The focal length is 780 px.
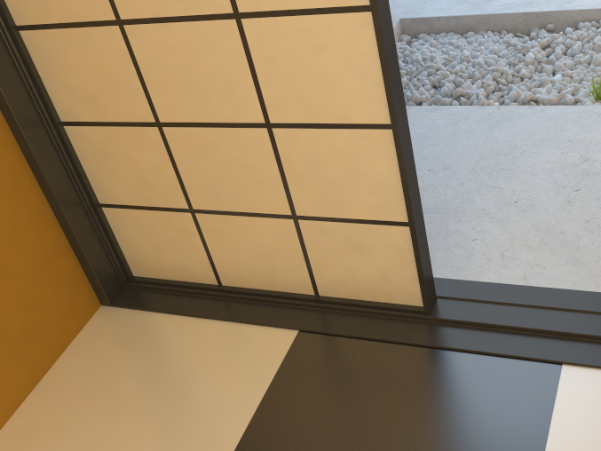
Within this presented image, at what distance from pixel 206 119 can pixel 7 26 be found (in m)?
0.52

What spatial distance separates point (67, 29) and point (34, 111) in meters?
0.26

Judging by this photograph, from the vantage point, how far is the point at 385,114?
5.38 feet

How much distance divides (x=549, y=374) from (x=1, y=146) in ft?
4.61

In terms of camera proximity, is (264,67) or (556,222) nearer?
(264,67)

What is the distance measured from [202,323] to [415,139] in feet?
3.91

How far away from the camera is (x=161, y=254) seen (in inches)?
87.6

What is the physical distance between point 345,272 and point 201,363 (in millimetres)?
441

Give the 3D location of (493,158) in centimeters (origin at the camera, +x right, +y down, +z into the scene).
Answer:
(66, -23, 270)

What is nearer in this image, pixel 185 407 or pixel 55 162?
pixel 185 407

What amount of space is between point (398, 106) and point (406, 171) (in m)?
0.15

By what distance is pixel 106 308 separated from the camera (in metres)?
2.29

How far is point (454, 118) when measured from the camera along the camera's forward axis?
2.97 m

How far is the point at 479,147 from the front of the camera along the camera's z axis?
2769mm

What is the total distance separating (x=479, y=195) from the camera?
8.34 feet

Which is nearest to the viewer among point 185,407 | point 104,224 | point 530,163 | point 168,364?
point 185,407

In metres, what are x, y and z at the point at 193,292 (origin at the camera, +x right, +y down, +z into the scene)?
(-0.30, 0.19, 2.23)

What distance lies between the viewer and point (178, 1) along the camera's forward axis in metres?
1.67

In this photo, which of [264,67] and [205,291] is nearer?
[264,67]

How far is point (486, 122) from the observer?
114 inches

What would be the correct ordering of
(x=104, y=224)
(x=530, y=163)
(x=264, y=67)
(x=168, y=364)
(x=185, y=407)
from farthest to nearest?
(x=530, y=163) > (x=104, y=224) > (x=168, y=364) > (x=185, y=407) > (x=264, y=67)

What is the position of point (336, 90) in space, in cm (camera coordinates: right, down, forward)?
(8, -28, 165)

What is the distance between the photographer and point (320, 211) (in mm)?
1887
